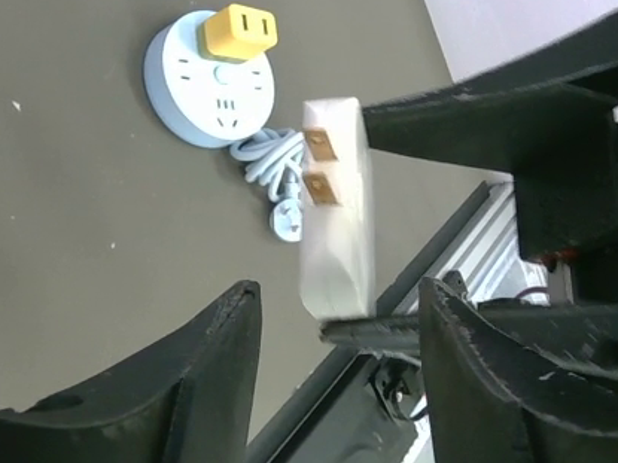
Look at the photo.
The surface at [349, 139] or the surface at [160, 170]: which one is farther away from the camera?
the surface at [160, 170]
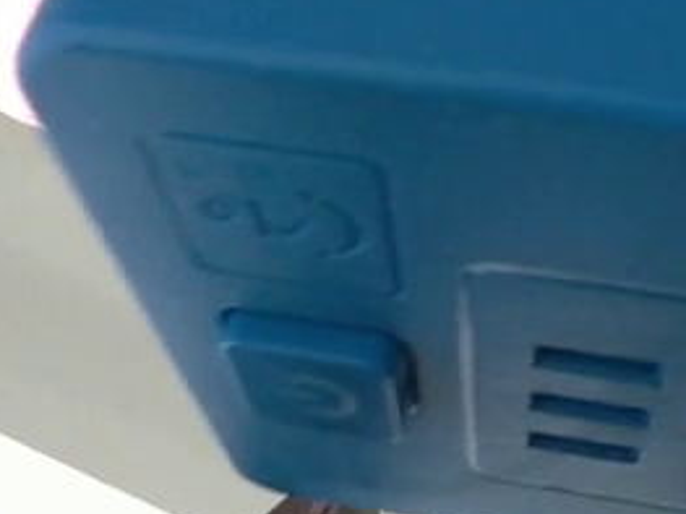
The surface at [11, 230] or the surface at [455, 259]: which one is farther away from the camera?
the surface at [11, 230]
